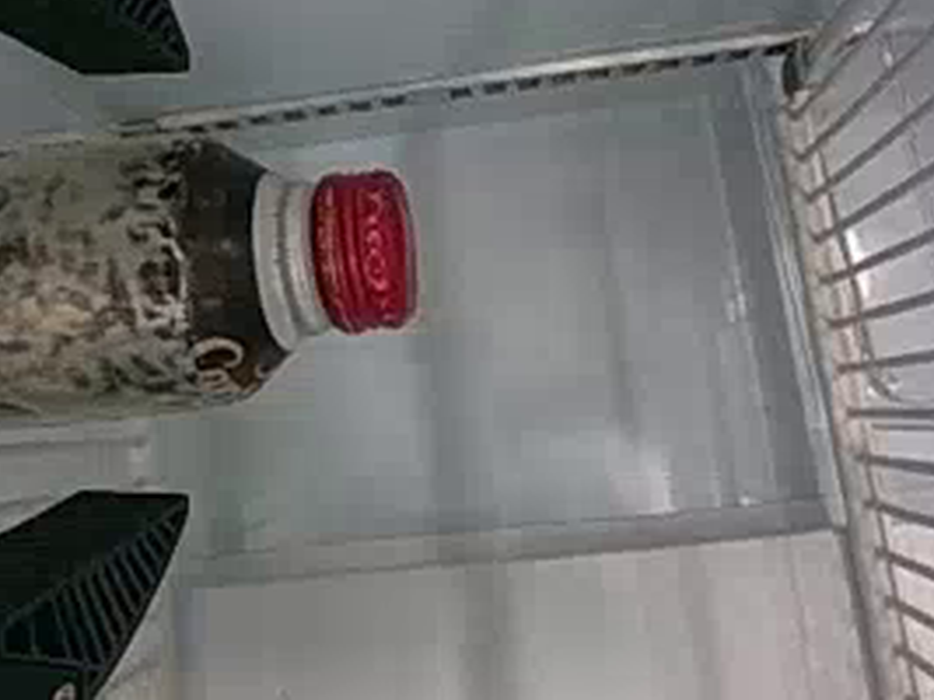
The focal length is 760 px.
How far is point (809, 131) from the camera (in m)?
0.293
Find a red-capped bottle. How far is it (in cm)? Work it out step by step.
Location: (82, 281)
Endpoints: (111, 146), (131, 414)
Span in pixels = sqrt((131 - 111)^2 + (414 - 146)^2) = 269 px
Real span ≈ 6.0 cm
Depth = focal length * real span / span in pixels = 760 * 6.0 / 269 = 17.0 cm
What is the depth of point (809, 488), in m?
0.304
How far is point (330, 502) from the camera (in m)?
0.317
